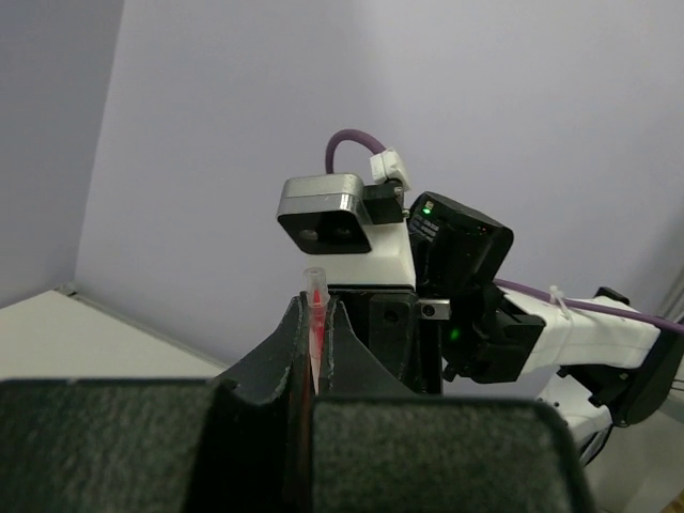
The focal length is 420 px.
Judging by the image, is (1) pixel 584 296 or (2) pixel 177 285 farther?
(2) pixel 177 285

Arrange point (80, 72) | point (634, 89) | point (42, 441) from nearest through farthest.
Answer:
1. point (42, 441)
2. point (634, 89)
3. point (80, 72)

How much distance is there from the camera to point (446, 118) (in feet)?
2.19

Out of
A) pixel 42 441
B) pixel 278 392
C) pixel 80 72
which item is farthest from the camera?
pixel 80 72

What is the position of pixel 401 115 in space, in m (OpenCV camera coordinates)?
(0.099, -0.232, 0.676)

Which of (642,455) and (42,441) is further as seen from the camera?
(642,455)

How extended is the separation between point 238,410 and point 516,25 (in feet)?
2.41

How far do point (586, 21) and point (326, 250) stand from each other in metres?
0.63

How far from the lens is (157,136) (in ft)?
2.47

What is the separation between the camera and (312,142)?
709 millimetres

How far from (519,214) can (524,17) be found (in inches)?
11.59

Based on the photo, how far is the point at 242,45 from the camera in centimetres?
68.9

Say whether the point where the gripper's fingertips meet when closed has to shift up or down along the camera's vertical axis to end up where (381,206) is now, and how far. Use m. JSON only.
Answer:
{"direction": "up", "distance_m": 0.043}

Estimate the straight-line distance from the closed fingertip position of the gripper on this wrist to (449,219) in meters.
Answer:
0.14

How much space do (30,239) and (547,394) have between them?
0.83 metres

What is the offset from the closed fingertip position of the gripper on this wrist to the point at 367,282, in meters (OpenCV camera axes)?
(0.020, -0.005, 0.074)

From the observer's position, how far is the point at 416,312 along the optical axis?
8.03 inches

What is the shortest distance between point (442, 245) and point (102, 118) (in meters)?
0.75

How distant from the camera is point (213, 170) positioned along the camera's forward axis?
751 millimetres

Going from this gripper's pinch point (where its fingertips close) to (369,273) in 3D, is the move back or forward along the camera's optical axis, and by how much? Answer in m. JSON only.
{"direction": "forward", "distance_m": 0.072}

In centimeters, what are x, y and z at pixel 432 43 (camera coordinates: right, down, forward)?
(14.2, -33.4, 64.3)

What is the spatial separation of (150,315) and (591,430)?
775 millimetres

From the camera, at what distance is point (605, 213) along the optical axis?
66.3 cm

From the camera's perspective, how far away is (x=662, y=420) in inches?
30.05

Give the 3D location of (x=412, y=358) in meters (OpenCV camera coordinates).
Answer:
(0.034, 0.047, 0.199)

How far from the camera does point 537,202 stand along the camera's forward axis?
67.6cm
